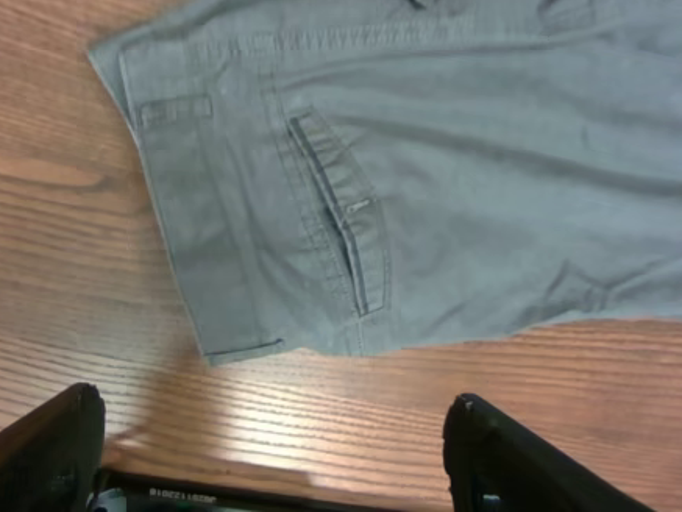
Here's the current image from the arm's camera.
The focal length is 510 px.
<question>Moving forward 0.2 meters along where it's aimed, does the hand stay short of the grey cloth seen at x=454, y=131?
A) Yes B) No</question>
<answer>A) Yes</answer>
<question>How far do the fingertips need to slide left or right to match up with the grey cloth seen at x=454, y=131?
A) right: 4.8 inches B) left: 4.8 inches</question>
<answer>A) right: 4.8 inches</answer>
